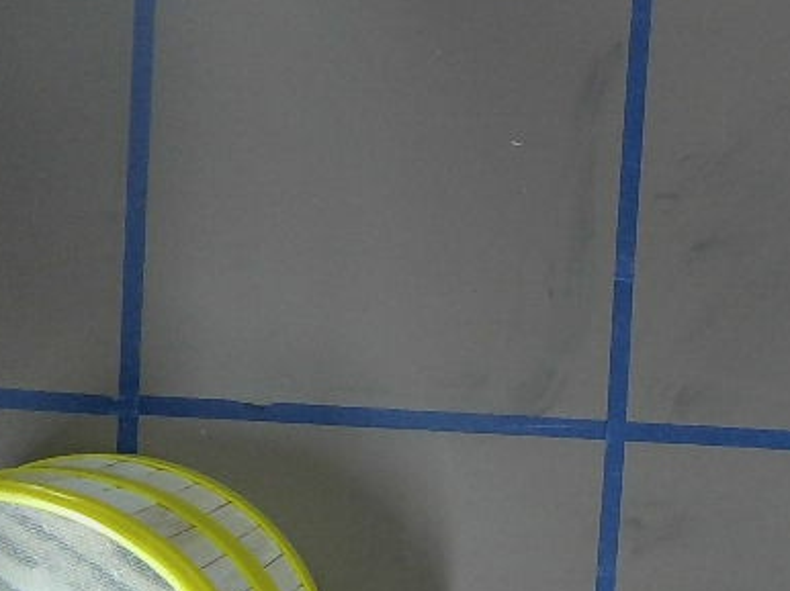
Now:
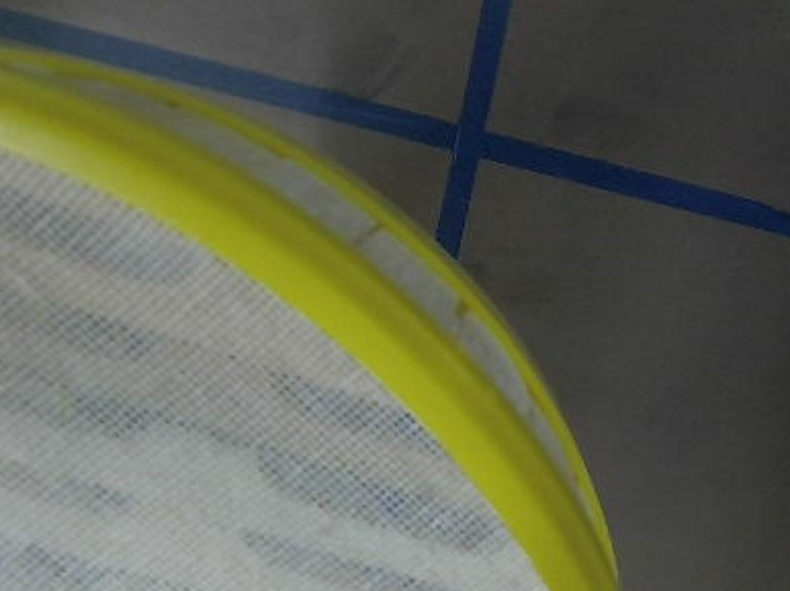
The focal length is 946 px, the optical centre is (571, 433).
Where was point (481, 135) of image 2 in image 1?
[625, 425]
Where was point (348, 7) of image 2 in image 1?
[519, 357]
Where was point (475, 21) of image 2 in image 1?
[608, 349]
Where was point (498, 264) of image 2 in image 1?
[651, 515]
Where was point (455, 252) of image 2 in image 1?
[616, 512]
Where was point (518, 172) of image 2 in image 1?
[655, 446]
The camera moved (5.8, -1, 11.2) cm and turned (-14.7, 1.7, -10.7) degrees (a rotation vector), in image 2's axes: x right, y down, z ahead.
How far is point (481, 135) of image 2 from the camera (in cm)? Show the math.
In image 1: (625, 425)
Lens distortion: small
Corrected for the turn = (625, 425) rotated by (14.7, -1.7, 10.7) degrees = (622, 186)
Parallax in x = 622 − 481 = 141 px
Pixels from centre = 622 − 571 = 51 px
Depth = (focal length × move right − pixels from centre × move ahead) / parallax = (946 × 5.8 − 51 × 11.2) / 141 = (5486.8 − 571.2) / 141 = 4915.6 / 141 = 34.9 cm
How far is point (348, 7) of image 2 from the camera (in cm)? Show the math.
In image 1: (519, 357)
Lens distortion: small
Corrected for the turn = (519, 357) rotated by (14.7, -1.7, 10.7) degrees = (527, 91)
Parallax in x = 527 − 348 = 179 px
Pixels from centre = 527 − 571 = -44 px
Depth = (focal length × move right − pixels from centre × move ahead) / parallax = (946 × 5.8 − (-44) × 11.2) / 179 = (5486.8 − (-492.8)) / 179 = 5979.6 / 179 = 33.4 cm
